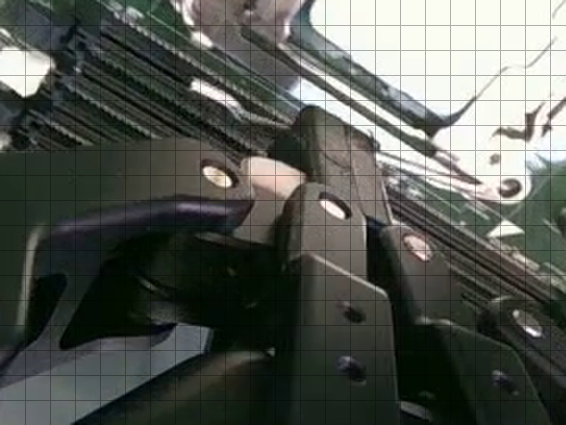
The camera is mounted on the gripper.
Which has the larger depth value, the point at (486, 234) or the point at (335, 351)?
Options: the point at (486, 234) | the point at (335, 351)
the point at (486, 234)
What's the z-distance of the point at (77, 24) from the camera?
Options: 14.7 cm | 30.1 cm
14.7 cm
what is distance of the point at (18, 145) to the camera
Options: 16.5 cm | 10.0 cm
16.5 cm
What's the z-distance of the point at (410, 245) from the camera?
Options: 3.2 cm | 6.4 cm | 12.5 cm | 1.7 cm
12.5 cm
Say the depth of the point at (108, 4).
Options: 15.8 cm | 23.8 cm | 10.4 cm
15.8 cm
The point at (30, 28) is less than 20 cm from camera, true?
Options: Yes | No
Yes
